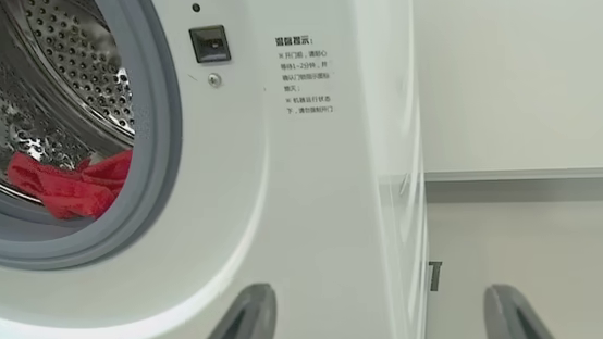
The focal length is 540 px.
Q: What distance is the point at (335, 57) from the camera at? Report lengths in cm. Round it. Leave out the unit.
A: 30
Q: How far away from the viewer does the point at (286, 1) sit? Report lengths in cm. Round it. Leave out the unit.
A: 29
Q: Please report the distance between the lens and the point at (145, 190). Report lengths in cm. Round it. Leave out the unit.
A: 38
